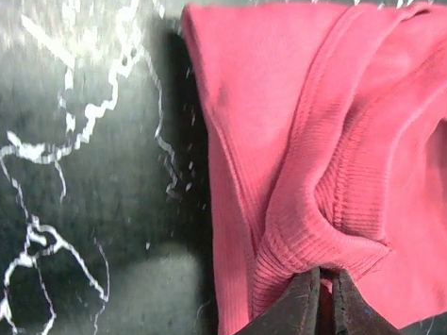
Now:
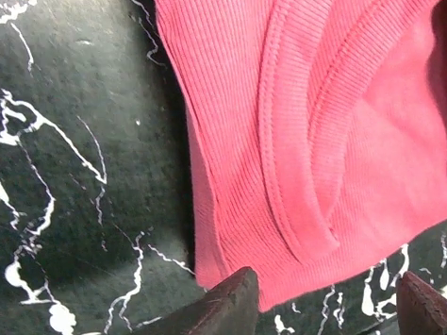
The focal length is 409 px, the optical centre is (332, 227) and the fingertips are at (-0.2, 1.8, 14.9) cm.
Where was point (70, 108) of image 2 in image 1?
[88, 233]
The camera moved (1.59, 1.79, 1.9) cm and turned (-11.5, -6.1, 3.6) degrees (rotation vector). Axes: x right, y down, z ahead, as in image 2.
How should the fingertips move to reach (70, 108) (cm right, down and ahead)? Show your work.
Match in image 1: (88, 233)
Lens distortion: small
Without the rotation = (88, 233) rotated by (11.5, 6.1, -3.6) degrees = (139, 165)
Parallax in x = 139 - 70 = 69 px
Pixels from centre = 139 - 332 = -193 px
Depth = (focal length × move right - pixels from centre × move ahead) / parallax = (409 × 1.59 - (-193) × 1.9) / 69 = (650.31 - (-366.7)) / 69 = 1017.01 / 69 = 14.7 cm
Right of the camera ≈ -9.5 cm
Down from the camera ≈ -4.4 cm
From the fingertips = (right, down, depth) - fingertips = (-9.5, -4.4, 14.7) - (-0.2, 1.8, 14.9) = (-9.3, -6.2, -0.2) cm
If I closed now, would that point be between the fingertips? no
